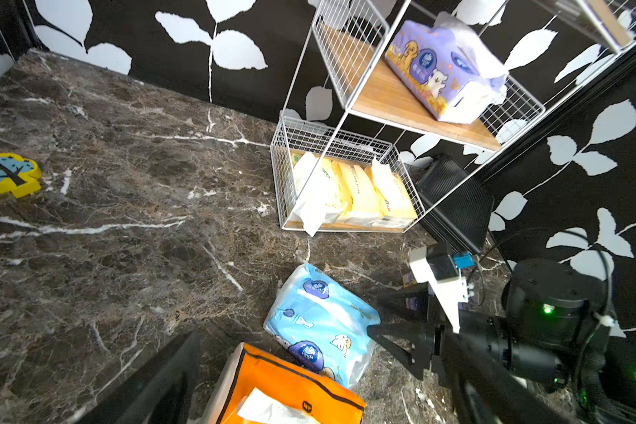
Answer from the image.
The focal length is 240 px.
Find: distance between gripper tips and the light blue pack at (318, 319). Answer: 232 millimeters
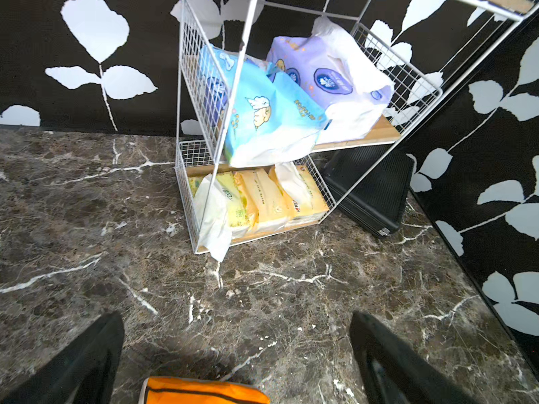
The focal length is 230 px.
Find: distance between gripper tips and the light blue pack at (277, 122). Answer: 168 millimeters
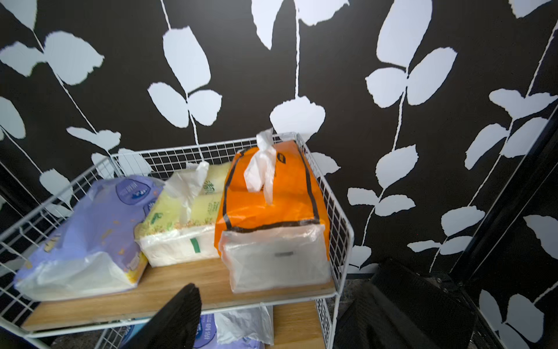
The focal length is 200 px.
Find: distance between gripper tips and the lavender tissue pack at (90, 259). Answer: 168 millimeters
